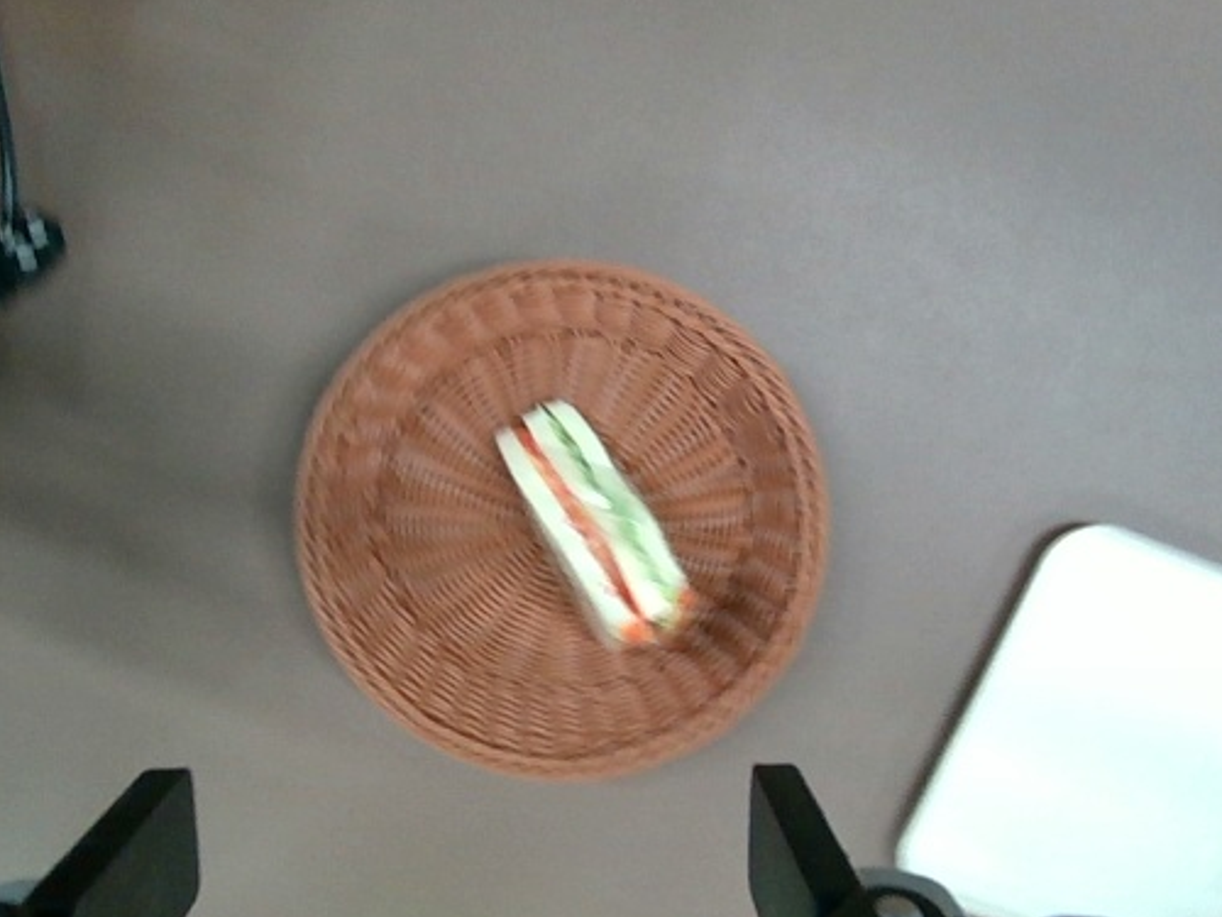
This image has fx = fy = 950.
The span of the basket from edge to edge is 12 in.
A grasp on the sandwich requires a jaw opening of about 2 in.
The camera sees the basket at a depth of 22 in.
